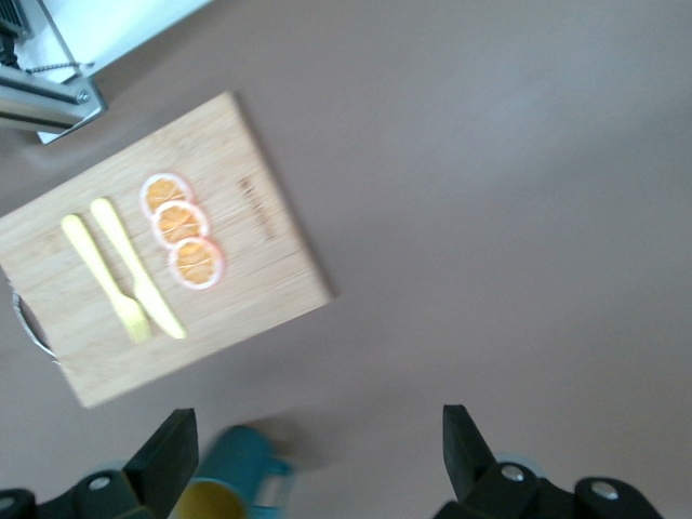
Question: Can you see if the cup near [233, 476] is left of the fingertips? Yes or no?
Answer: yes

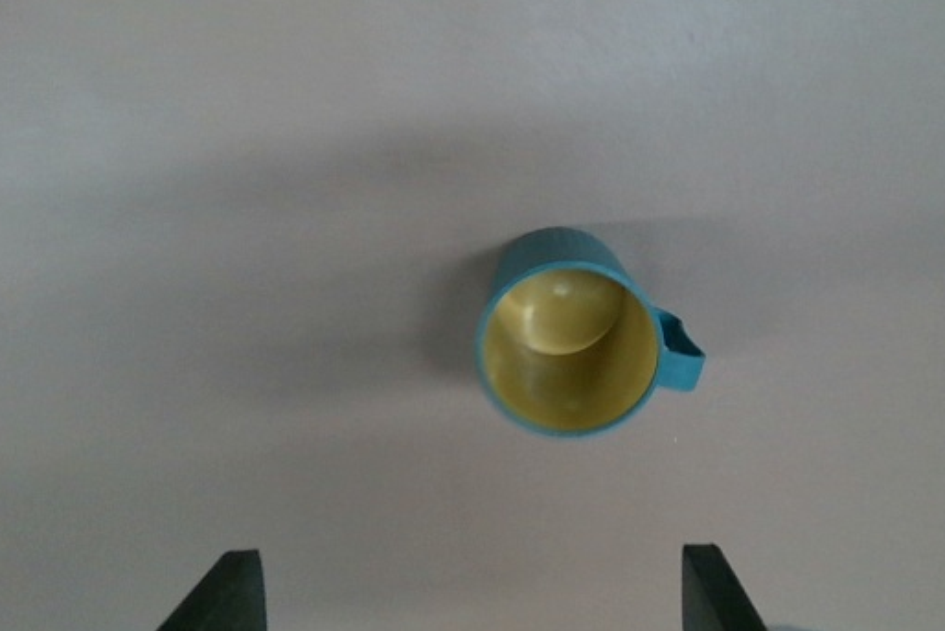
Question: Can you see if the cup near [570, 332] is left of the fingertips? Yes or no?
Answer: no

